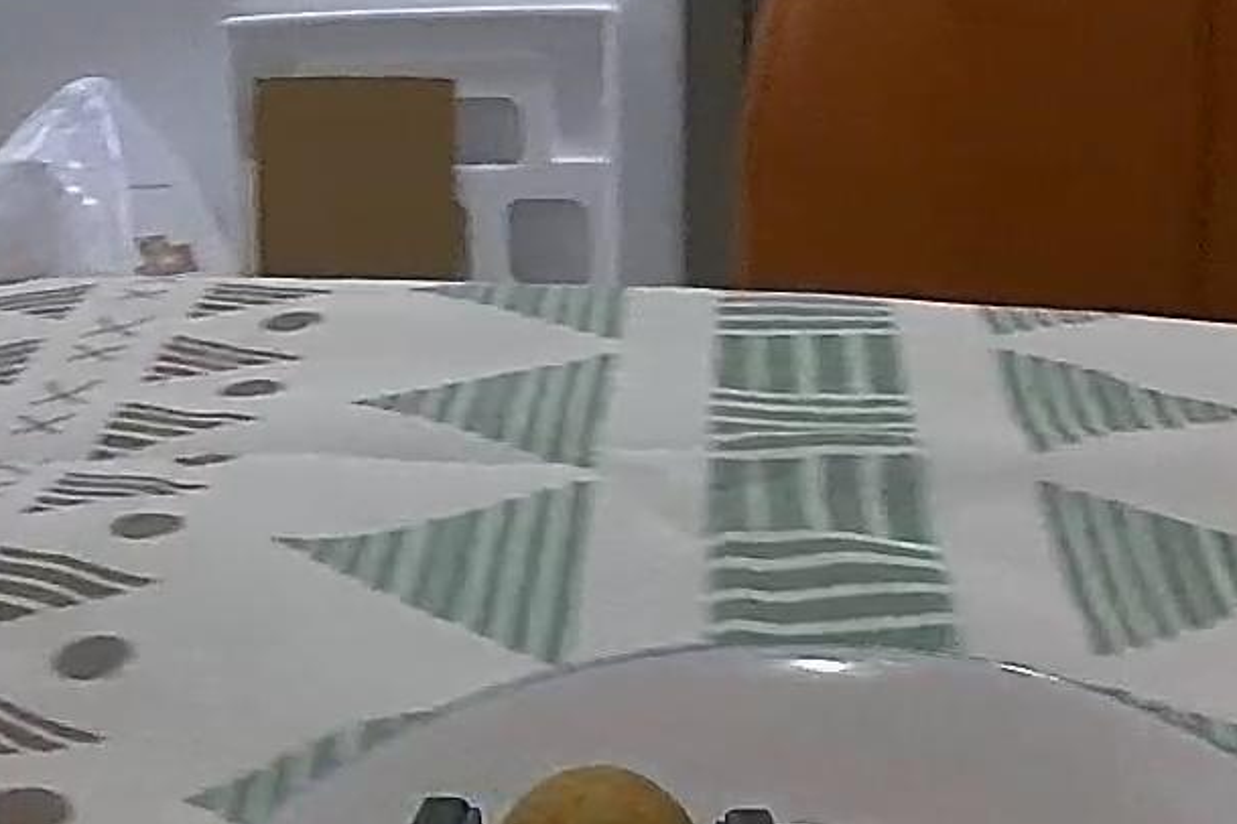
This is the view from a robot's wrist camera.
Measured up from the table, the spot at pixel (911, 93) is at 20 mm.
